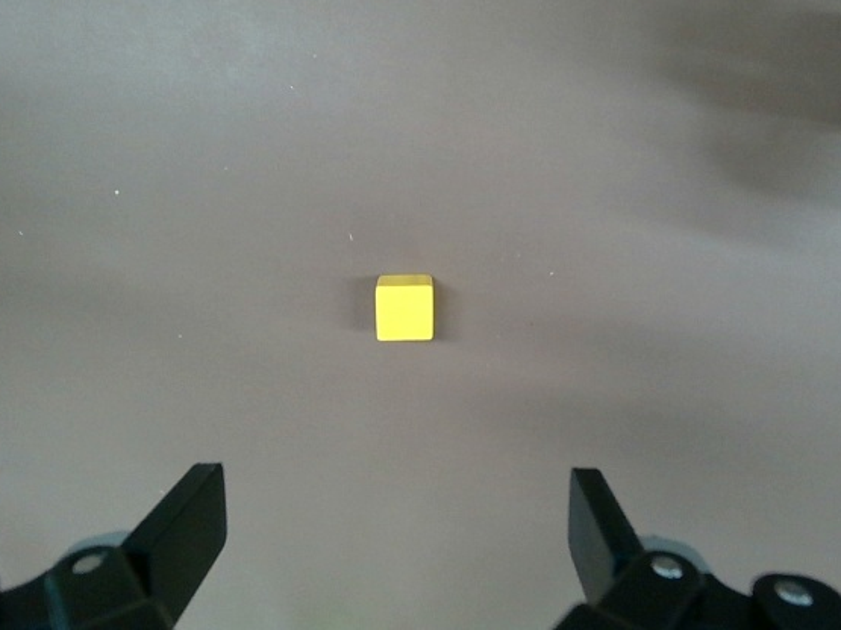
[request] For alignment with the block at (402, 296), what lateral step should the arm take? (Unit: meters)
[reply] Around 0.020 meters left.
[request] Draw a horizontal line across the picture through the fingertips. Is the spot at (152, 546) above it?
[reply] No.
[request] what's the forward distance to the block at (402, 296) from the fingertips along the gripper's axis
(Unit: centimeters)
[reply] That'd be 35.4 centimeters.
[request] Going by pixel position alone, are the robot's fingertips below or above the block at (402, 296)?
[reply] In the camera image, the robot's fingertips are below the block at (402, 296).
